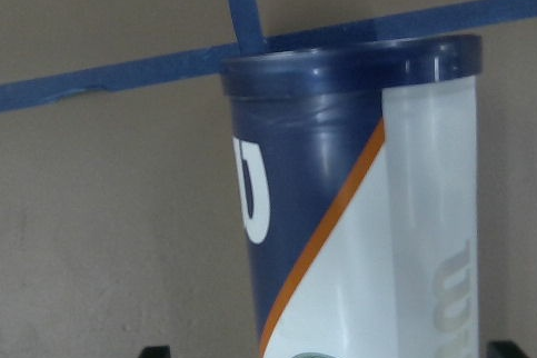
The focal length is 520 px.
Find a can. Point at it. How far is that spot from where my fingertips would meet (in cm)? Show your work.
Where the fingertips would meet: at (325, 355), depth ~ 16.0 cm
Can: at (355, 137), depth ~ 13.0 cm
Forward = object depth - fingertip depth = 13.0 - 16.0 = -3.0 cm
Right of the fingertips ~ 0.5 cm
Down from the fingertips ~ -6.6 cm
Total distance = sqrt(forward**2 + right**2 + down**2) = sqrt((-3.0)**2 + 0.5**2 + (-6.6)**2) = 7.3 cm
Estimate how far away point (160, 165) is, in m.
0.198
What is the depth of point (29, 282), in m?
0.206
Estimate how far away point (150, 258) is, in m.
0.206
